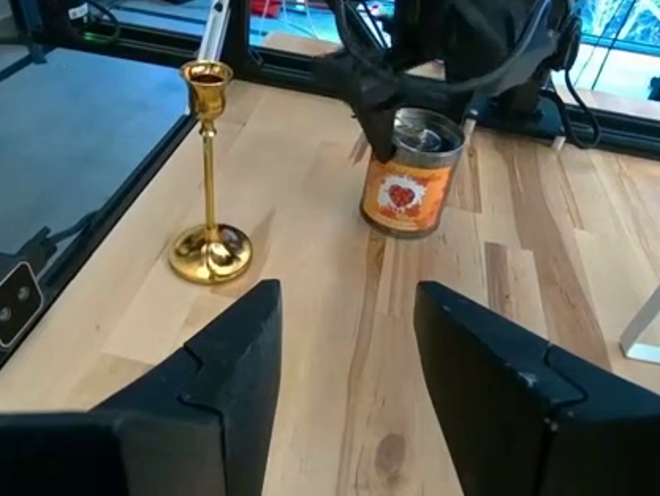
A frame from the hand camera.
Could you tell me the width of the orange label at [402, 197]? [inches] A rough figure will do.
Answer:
3 in
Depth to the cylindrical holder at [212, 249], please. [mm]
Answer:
406 mm
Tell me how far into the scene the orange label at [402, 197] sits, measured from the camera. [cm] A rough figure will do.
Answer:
43 cm
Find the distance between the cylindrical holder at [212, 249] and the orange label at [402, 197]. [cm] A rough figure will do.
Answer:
16 cm
